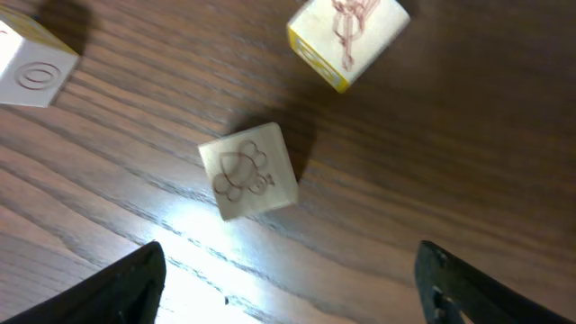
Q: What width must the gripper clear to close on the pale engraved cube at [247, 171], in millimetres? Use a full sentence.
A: From the image, the width of the pale engraved cube at [247, 171] is estimated at 31 millimetres.
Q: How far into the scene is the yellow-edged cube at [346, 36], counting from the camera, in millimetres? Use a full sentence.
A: Looking through the camera, the yellow-edged cube at [346, 36] is about 100 millimetres away.
